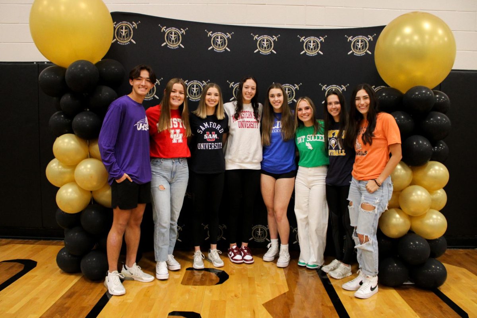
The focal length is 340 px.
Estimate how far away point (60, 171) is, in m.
2.66
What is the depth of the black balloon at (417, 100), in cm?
247.7
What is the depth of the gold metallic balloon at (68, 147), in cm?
256.4
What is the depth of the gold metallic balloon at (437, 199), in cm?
266.0
